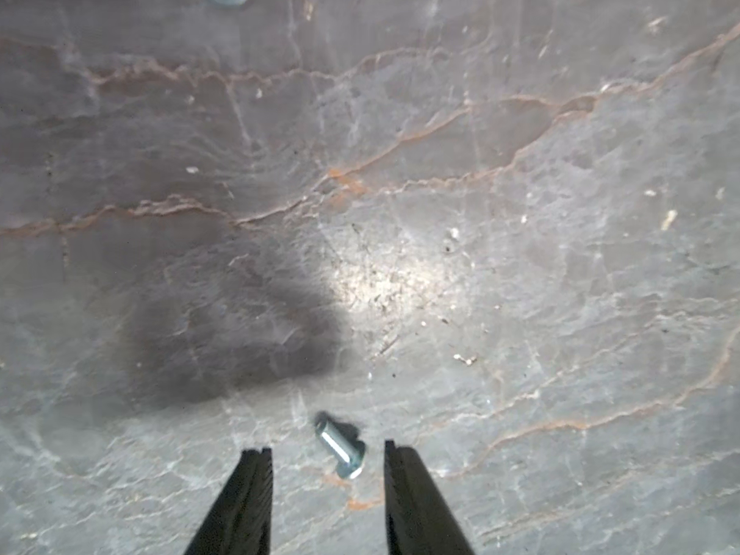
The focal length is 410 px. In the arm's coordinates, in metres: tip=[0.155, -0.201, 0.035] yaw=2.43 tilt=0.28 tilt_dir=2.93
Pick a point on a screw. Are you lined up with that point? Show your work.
Screw: pixel (346, 449)
Spot straight below the gripper: (301, 405)
Gap right in the picture ≈ 0.013 m
Gap up in the picture ≈ -0.017 m
Picture right, in the arm's axes = (cos(yaw), sin(yaw)) = (cos(2.43), sin(2.43)) = (-0.757, 0.653)
Picture up, in the arm's axes = (-sin(yaw), cos(yaw)) = (-0.653, -0.757)
Move = gap right · picture right + gap up · picture up = 0.013 · (-0.757, 0.653) + (-0.017) · (-0.653, -0.757) = (0.001, 0.021) m
Goal = tip + move = (0.155, -0.201) + (0.001, 0.021) = (0.156, -0.180) m
Length of the move = √(0.001² + 0.021²) = 0.021 m
Lined up (within 0.02 m)? 0.021 ≥ 0.02, so no
